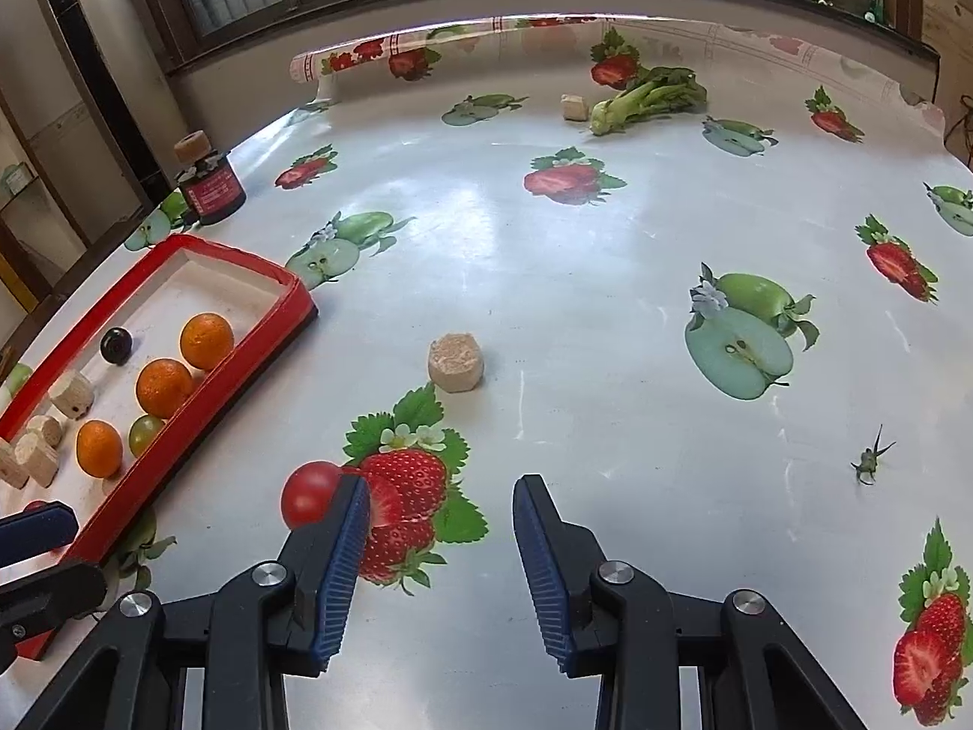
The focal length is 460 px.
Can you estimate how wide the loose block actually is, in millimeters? Roughly 25 mm.
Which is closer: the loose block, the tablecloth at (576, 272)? The loose block.
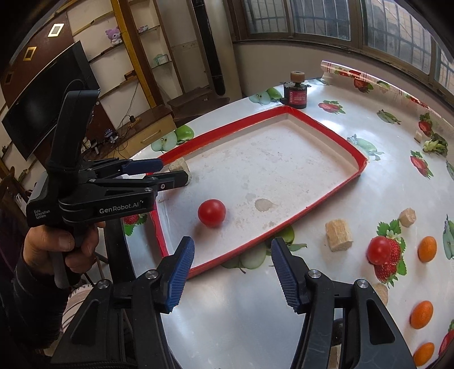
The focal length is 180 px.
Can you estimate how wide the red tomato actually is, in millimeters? Roughly 33 mm.
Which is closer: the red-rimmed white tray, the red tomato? The red tomato.
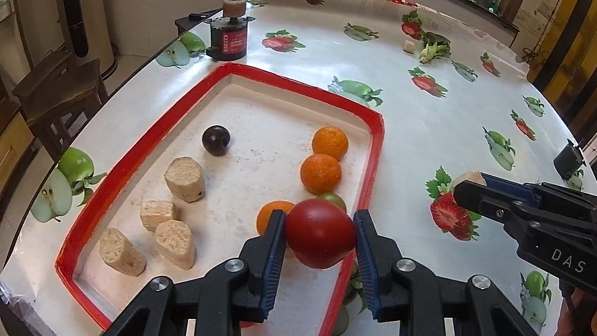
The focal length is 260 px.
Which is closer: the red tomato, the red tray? The red tomato.
